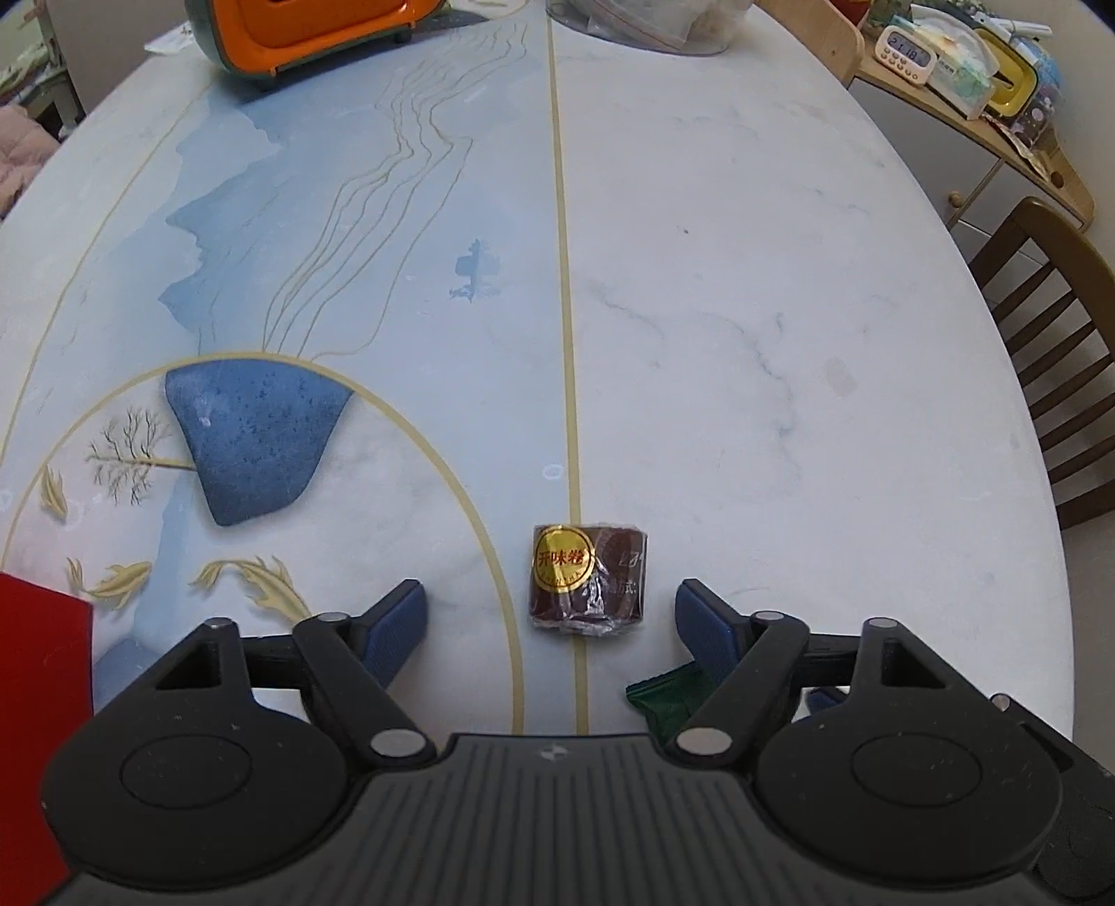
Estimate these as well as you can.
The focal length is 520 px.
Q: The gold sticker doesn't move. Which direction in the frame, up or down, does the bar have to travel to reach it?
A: up
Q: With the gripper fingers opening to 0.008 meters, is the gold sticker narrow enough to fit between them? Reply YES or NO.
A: NO
